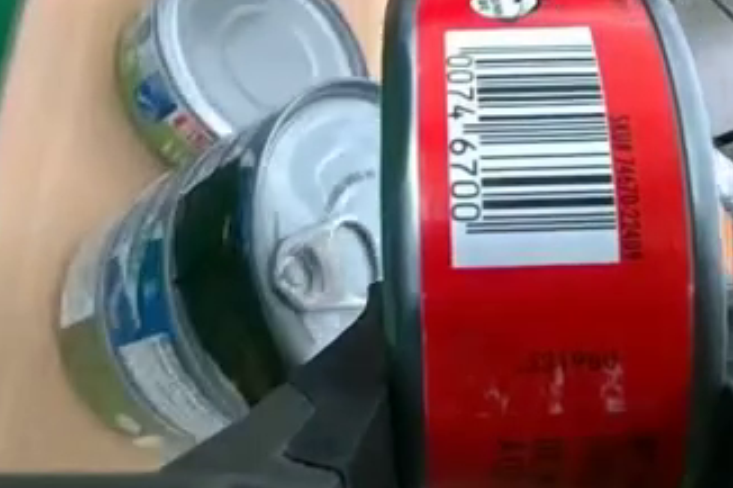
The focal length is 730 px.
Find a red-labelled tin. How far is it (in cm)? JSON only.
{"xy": [549, 259], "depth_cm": 7.0}
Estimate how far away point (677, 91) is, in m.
0.077
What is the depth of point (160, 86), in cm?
22.0
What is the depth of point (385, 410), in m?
0.075
